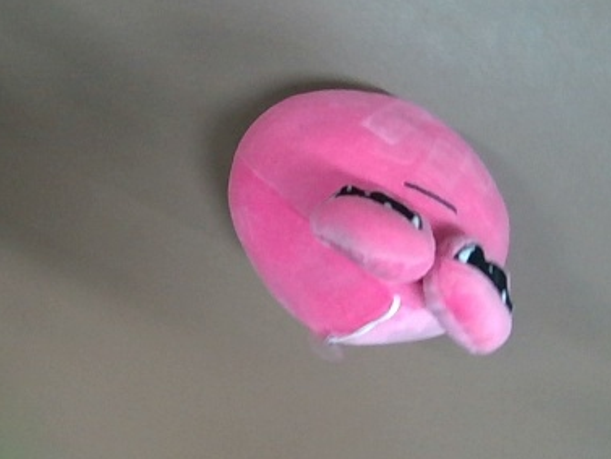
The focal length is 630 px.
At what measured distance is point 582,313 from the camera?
20.11 inches

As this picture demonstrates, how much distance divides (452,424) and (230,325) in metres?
0.212

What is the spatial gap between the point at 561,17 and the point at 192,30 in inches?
9.76

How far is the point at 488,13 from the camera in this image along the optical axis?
437 millimetres

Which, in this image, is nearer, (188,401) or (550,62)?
(550,62)

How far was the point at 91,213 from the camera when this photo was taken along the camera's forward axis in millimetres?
499

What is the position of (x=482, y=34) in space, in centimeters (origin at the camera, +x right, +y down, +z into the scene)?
(11.7, -13.0, 44.2)

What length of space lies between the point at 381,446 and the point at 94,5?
437mm

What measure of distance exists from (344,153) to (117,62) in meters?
0.204

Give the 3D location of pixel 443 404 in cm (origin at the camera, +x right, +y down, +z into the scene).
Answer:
(11.7, 15.1, 54.7)

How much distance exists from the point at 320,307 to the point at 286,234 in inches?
1.90

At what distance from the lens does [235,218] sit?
407 millimetres

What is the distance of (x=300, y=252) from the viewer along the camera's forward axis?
0.363 m

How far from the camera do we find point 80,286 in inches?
20.60

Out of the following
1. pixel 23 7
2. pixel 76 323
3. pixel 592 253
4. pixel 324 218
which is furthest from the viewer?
pixel 76 323

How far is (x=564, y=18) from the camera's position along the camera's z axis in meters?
0.436

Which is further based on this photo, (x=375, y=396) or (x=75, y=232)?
(x=375, y=396)

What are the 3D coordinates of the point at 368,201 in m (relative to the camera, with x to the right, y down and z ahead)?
(0.029, -0.013, 0.302)

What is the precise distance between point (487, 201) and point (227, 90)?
0.201 meters

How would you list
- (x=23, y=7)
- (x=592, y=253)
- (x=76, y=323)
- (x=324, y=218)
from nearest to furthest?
(x=324, y=218)
(x=23, y=7)
(x=592, y=253)
(x=76, y=323)

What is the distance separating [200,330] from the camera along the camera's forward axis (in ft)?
1.747

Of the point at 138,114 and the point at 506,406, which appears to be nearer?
the point at 138,114

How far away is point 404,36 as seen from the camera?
1.456 feet
